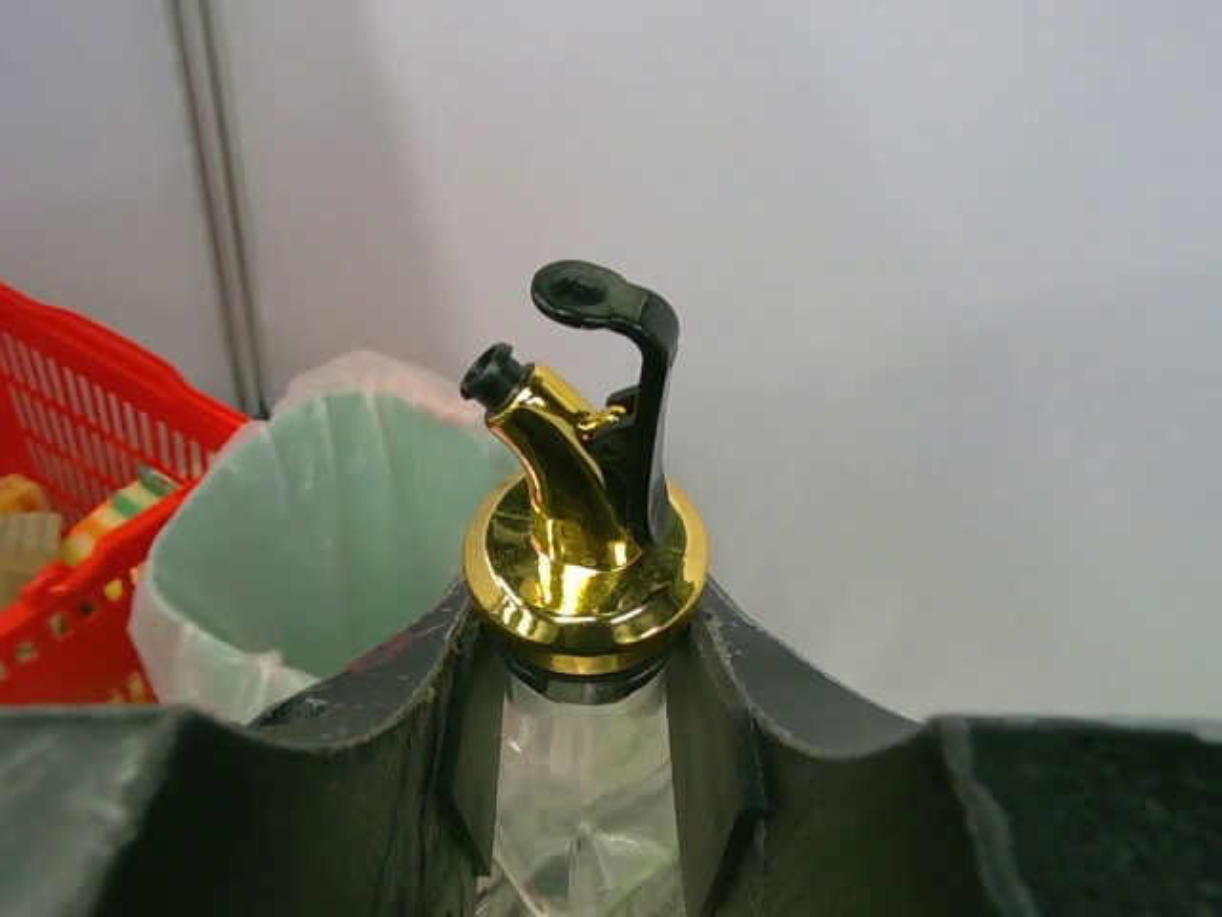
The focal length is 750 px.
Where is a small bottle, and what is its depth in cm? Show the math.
Pixel: (587, 553)
Edges: (472, 590), (701, 588)
Apparent size = sqrt((701 - 472)^2 + (590 - 588)^2) = 229 px
Real size: about 3.3 cm
Distance = focal length * real size / apparent size = 750 * 3.3 / 229 = 10.8 cm
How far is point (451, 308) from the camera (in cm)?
65.2
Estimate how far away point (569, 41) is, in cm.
48.1
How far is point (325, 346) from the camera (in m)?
0.767
